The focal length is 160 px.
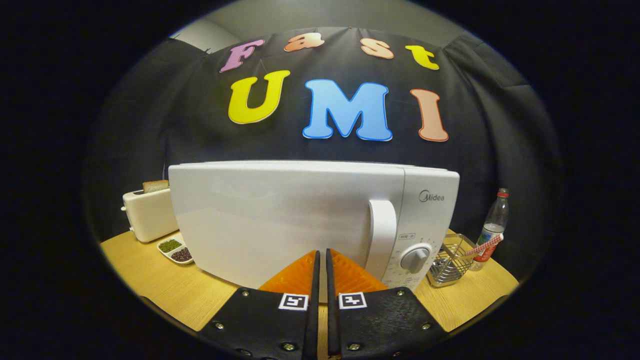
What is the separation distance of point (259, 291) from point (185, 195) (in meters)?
0.188

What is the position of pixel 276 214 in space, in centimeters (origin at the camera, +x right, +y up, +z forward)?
(-4.7, -3.1, 15.1)

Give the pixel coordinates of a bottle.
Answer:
[492, 227]

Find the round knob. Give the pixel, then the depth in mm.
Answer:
(416, 259), 137 mm

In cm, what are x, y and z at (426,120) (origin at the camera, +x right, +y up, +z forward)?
(41.3, 30.8, 52.6)

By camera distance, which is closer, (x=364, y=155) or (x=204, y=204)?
(x=204, y=204)

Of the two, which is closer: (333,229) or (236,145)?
(333,229)

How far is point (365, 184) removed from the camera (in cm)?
13.7

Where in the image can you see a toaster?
[149, 215]

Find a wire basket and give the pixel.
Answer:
(450, 260)

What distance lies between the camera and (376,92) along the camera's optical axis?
535 millimetres

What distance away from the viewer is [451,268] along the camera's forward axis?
19.2cm

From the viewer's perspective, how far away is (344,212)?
14.3cm

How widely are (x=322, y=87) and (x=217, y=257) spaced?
704 mm

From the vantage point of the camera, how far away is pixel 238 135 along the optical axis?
1.947 feet

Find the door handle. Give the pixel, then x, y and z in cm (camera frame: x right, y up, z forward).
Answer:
[382,235], at (4.7, -4.6, 12.2)

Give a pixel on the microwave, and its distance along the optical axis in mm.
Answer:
[310, 220], 148 mm

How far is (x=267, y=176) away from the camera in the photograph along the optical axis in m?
0.144

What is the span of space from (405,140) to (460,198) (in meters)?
0.377

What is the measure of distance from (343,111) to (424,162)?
1.247 feet

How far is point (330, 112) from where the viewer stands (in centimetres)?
55.6

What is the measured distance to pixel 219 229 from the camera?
0.544 feet
